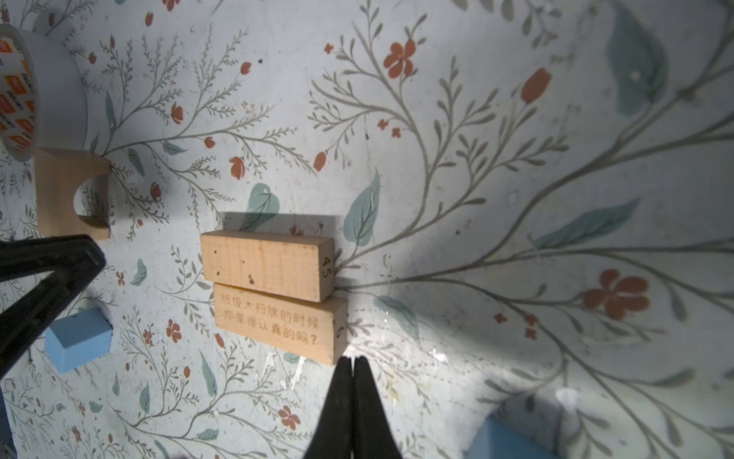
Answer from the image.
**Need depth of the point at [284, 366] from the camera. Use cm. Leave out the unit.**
14.6

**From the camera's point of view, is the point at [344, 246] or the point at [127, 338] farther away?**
point at [127, 338]

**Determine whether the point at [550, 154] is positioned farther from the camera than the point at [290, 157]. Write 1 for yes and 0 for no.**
0

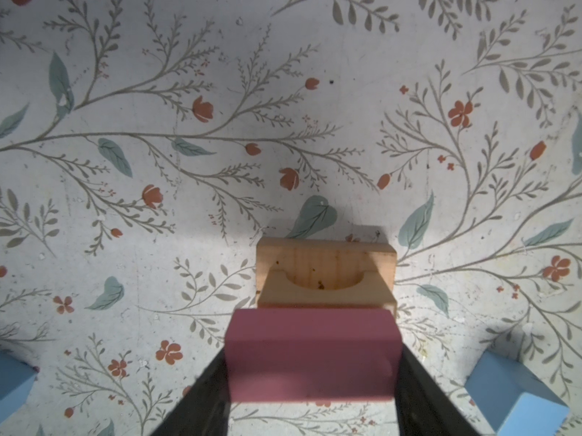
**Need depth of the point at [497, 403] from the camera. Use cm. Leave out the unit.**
12.8

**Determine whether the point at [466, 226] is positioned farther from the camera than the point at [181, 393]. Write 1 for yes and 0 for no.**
0

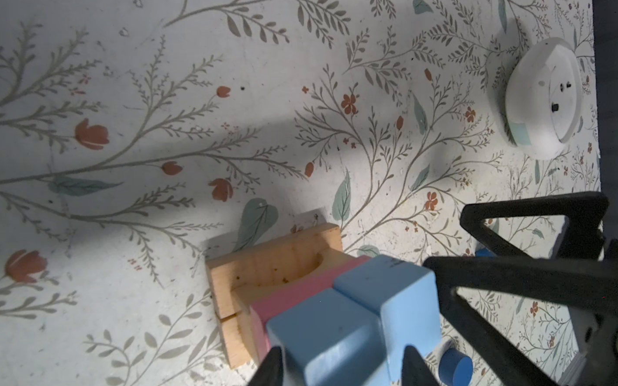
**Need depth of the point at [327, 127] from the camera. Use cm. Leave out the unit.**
18.9

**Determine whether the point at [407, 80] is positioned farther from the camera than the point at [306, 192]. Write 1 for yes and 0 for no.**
1

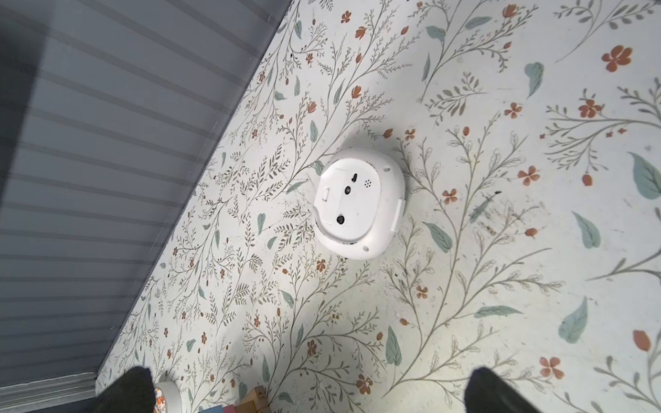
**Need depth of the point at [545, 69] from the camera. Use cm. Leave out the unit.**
27.0

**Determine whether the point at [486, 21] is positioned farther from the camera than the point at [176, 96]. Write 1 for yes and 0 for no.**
0

